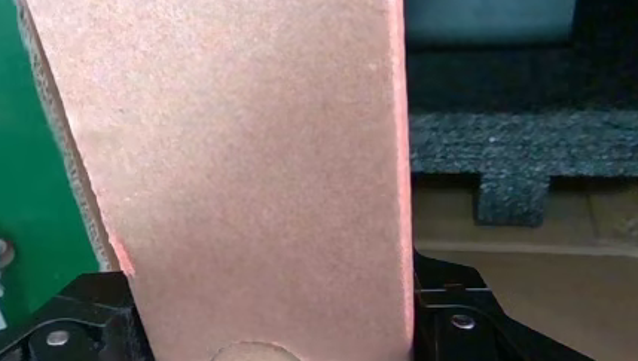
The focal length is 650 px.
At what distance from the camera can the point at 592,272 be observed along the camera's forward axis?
386 mm

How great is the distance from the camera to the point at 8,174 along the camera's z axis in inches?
48.85

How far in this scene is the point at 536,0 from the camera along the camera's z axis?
452mm

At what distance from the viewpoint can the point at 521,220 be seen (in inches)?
16.75

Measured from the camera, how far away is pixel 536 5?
0.453 metres

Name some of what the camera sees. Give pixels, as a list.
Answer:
- small box (253, 159)

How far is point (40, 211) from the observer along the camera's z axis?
1.283 m

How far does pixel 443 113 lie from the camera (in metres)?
0.400
